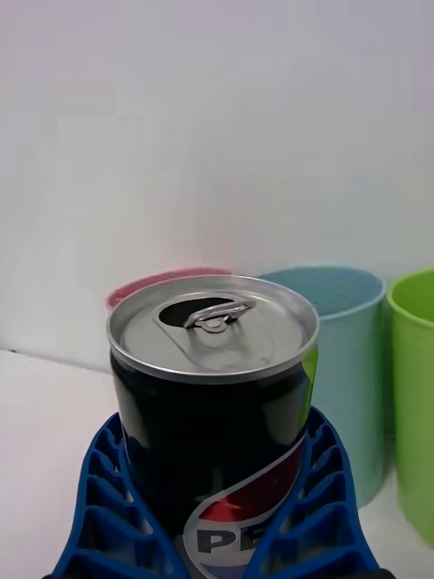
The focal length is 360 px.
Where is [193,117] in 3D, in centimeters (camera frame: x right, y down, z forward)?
(-2.6, -22.2, 44.9)

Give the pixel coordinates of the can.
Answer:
(212,398)

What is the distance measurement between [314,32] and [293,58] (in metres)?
0.029

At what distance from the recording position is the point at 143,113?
1.580 ft

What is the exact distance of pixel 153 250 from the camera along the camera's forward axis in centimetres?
55.8

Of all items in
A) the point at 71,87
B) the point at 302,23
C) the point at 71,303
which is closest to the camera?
the point at 302,23

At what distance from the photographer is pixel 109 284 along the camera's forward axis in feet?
2.091

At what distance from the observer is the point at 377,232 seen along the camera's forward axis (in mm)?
387

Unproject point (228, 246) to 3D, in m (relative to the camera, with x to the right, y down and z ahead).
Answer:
(0.021, -0.062, 0.488)

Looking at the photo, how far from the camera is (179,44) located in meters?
0.425

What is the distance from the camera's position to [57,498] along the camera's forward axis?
0.437 m

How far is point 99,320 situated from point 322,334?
19.98 inches

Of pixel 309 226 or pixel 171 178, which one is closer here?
pixel 309 226

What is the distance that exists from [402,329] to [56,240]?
1.988 ft

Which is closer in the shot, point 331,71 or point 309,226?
point 331,71

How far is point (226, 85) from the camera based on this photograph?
16.36 inches

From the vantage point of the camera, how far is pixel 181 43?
1.391 ft

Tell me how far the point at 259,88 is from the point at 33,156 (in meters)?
0.431
